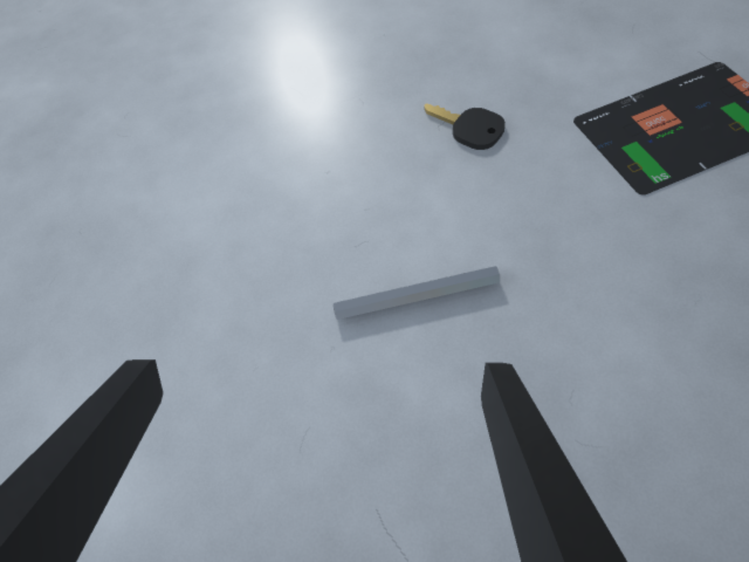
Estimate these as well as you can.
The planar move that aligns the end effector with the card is 15.0 centimetres to the right and 1.8 centimetres up.
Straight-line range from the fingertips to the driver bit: 10.8 centimetres.
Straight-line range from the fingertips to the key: 18.6 centimetres.
